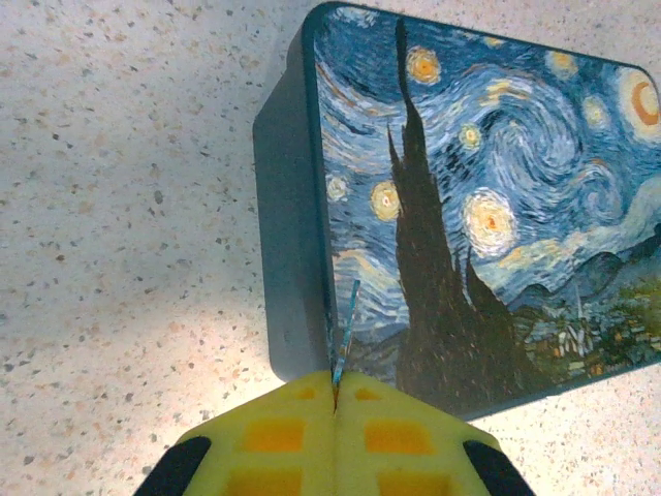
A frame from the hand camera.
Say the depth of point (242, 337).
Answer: Somewhere near 17.0 cm.
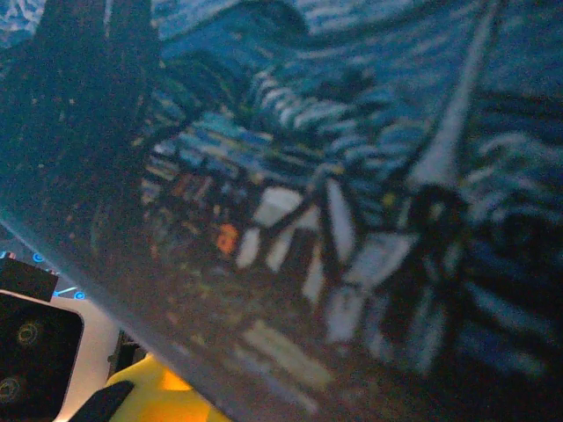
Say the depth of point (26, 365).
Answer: Somewhere near 11.9 cm.
